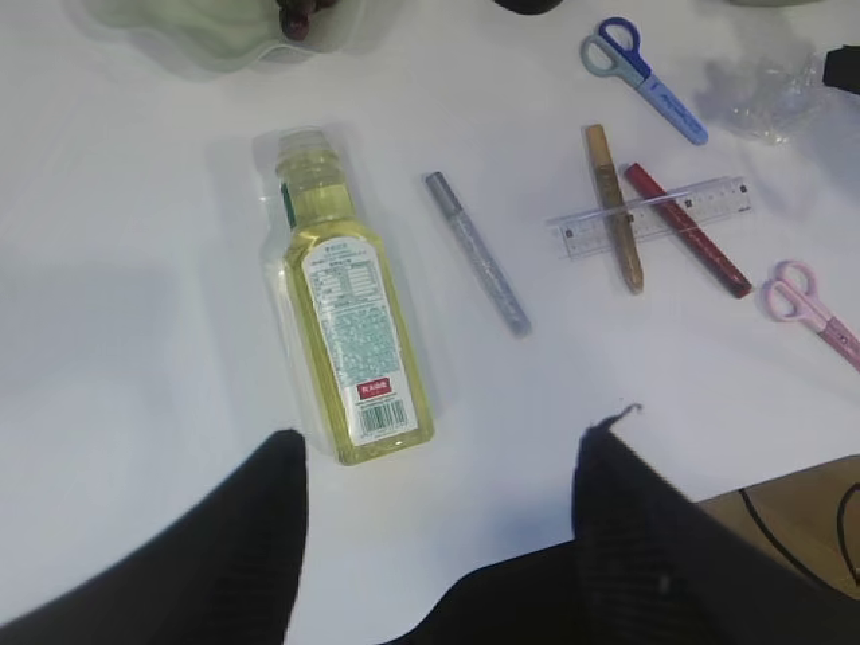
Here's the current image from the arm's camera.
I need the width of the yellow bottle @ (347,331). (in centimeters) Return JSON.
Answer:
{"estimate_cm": 5.9}
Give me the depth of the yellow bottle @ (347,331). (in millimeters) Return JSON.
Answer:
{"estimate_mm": 374}
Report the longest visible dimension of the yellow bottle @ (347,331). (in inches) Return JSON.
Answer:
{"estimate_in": 7.9}
